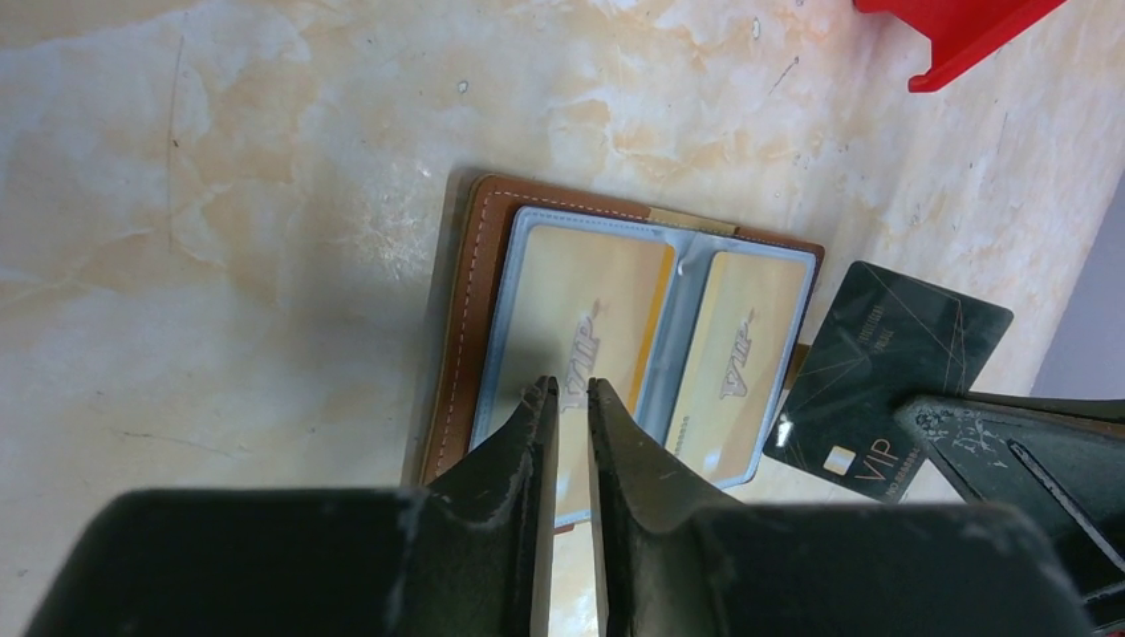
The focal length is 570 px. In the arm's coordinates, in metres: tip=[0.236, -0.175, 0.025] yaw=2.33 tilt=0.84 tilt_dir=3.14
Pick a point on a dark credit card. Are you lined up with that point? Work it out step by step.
Dark credit card: at (908, 337)
Where the gripper would land, going straight down: (566, 390)
Error right in the image: about 0.127 m
Error up in the image: about -0.004 m
Image right, in the arm's axes = (cos(yaw), sin(yaw)) = (cos(2.33), sin(2.33)) = (-0.688, 0.725)
Image up, in the arm's axes = (-sin(yaw), cos(yaw)) = (-0.725, -0.688)
Move = error right * image right + error up * image up = 0.127 * (-0.688, 0.725) + (-0.004) * (-0.725, -0.688) = (-0.084, 0.095) m
Target = tip + move = (0.236, -0.175) + (-0.084, 0.095) = (0.152, -0.080) m
Length of the move = sqrt((-0.084)^2 + 0.095^2) = 0.127 m
Lined up (within 0.02 m)? 0.127 >= 0.02, so no
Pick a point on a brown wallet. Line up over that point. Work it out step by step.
Brown wallet: at (502, 193)
Where the gripper would land, going straight down: (566, 390)
Error right in the image: about -0.016 m
Error up in the image: about 0.051 m
Image right, in the arm's axes = (cos(yaw), sin(yaw)) = (cos(2.33), sin(2.33)) = (-0.688, 0.725)
Image up, in the arm's axes = (-sin(yaw), cos(yaw)) = (-0.725, -0.688)
Move = error right * image right + error up * image up = -0.016 * (-0.688, 0.725) + 0.051 * (-0.725, -0.688) = (-0.026, -0.047) m
Target = tip + move = (0.236, -0.175) + (-0.026, -0.047) = (0.210, -0.222) m
Length of the move = sqrt((-0.026)^2 + (-0.047)^2) = 0.054 m
Lined up before the move (within 0.02 m)? 0.054 >= 0.02, so no
